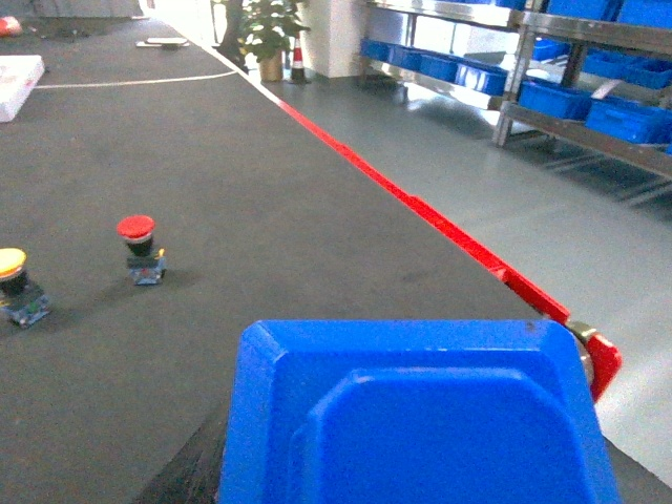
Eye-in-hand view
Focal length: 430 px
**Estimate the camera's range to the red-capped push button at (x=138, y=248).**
47.3 cm

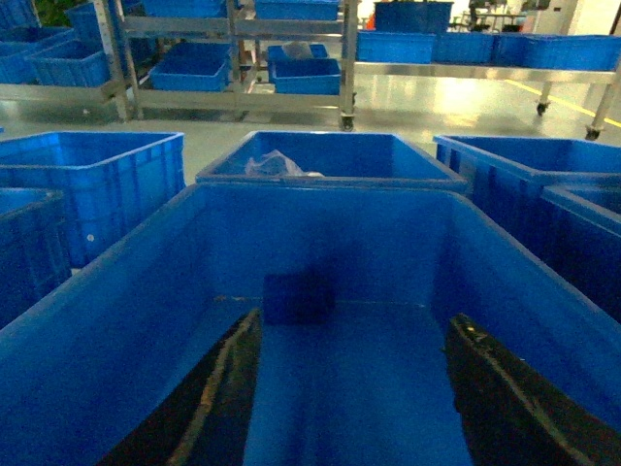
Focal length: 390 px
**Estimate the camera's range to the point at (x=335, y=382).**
38.6 cm

